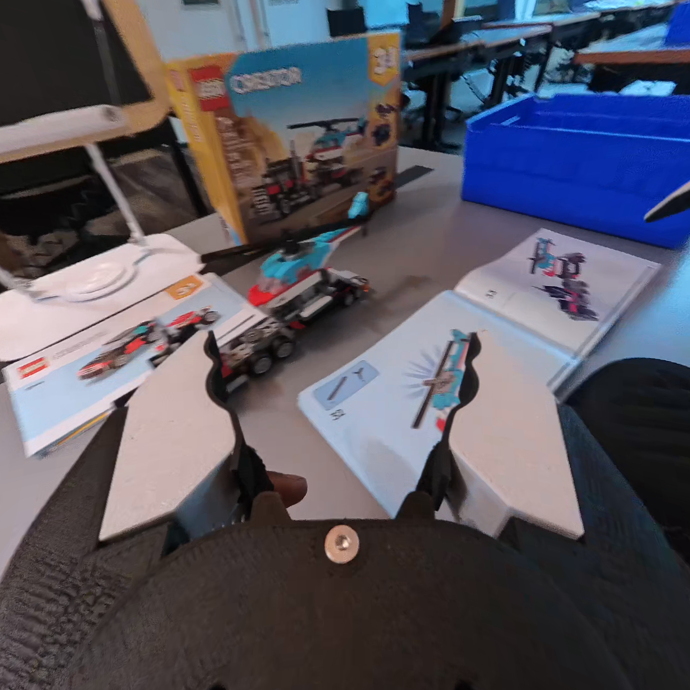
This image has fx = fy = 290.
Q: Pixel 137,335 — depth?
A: 298 millimetres
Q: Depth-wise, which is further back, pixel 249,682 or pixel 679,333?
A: pixel 679,333
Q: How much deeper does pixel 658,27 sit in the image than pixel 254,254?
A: 1093 millimetres
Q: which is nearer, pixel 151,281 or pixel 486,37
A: pixel 151,281
